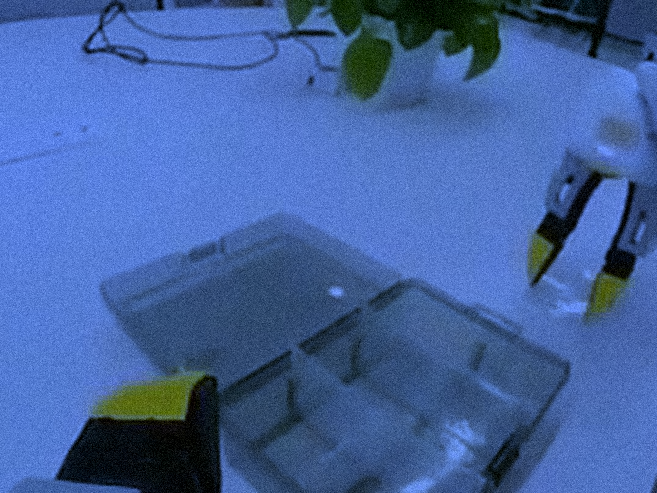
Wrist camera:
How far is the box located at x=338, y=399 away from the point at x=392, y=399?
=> Around 2.3 inches, point to point.
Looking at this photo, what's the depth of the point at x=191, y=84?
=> Somewhere near 27.6 inches.
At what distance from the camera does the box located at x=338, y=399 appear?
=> It's roughly 9.9 inches from the lens.
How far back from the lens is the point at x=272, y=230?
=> It's roughly 15.2 inches from the lens.
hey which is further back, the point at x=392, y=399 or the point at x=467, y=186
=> The point at x=467, y=186, it's more distant.
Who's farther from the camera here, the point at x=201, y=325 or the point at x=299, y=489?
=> That's the point at x=201, y=325.
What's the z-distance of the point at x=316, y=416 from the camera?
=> 11.0 inches, roughly.
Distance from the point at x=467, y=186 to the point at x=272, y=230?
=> It's about 10.4 inches.
